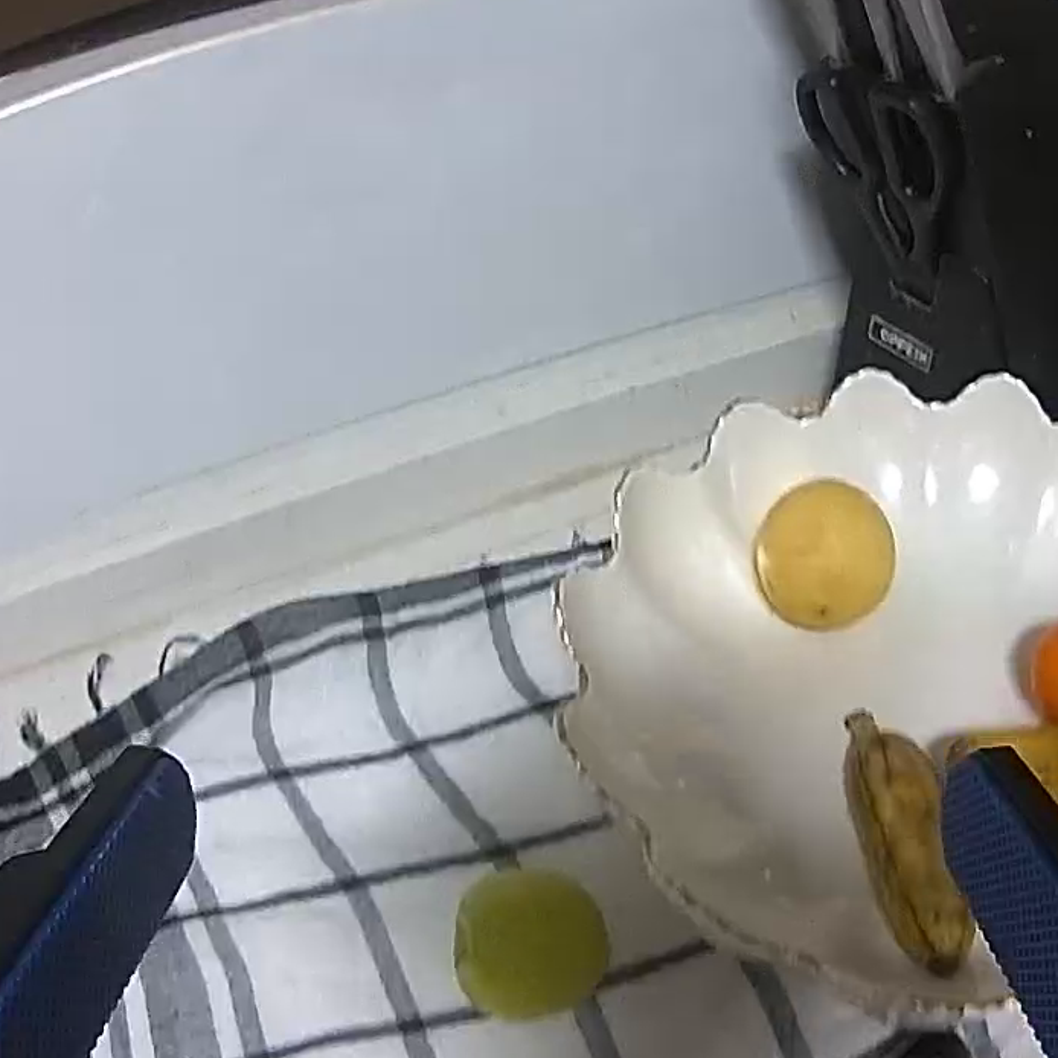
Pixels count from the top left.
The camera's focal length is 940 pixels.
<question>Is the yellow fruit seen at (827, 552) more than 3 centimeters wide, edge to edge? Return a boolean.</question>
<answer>True</answer>
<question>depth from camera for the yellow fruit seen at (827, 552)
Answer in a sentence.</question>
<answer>From the viewpoint of this photo, the yellow fruit seen at (827, 552) is 34.4 centimeters away.</answer>
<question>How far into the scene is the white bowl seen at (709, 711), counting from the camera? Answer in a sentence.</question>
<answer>The z-distance from the camera to the white bowl seen at (709, 711) is 34.1 centimeters.</answer>
